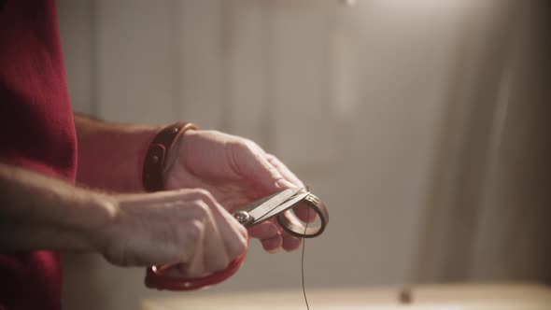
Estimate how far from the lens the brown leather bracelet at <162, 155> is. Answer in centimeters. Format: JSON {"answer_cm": 66.3}
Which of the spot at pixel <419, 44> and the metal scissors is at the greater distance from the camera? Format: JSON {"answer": "spot at pixel <419, 44>"}
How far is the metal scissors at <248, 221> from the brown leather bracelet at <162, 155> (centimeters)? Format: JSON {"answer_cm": 12.7}
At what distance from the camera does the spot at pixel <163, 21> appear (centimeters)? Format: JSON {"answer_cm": 77.8}
